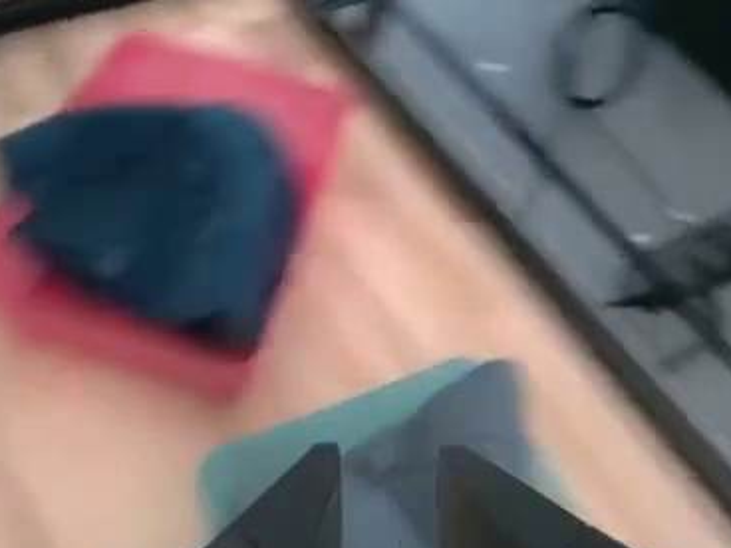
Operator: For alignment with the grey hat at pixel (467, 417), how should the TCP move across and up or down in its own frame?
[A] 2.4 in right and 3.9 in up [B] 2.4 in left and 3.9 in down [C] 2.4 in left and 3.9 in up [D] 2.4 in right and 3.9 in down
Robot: D
